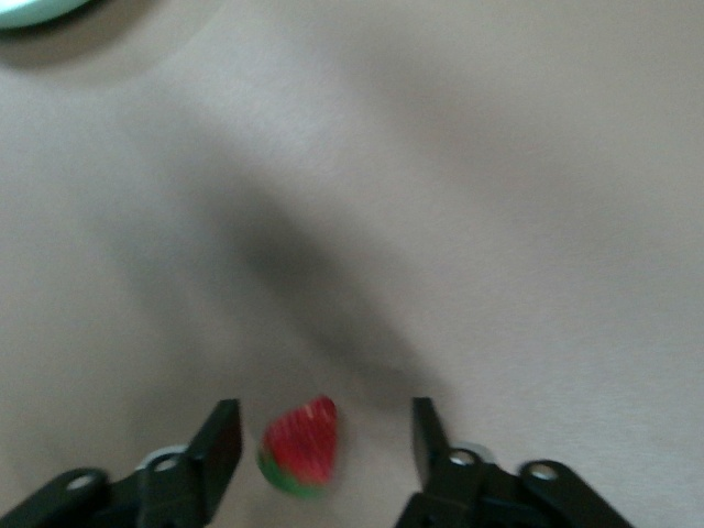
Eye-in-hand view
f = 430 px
Prompt: Camera-to-point x=232, y=138 range? Roughly is fine. Spell it out.
Response: Eight inches.

Prompt: Estimate the distance from the camera to point x=438, y=392. Roughly is fine. Spell it out.
Response: Seven inches.

Prompt: what depth is point x=512, y=446 at
Roughly is fine. Spell it out.
Response: Six inches.

Prompt: Please verify whether the lens is less than 12 inches from point x=154, y=354.
Response: Yep.

Prompt: Say the depth of point x=289, y=226. Roughly is fine. Spell it out.
Response: Eight inches.

Prompt: i need the depth for point x=124, y=347
Roughly is fine. Spell it out.
Response: Eight inches.

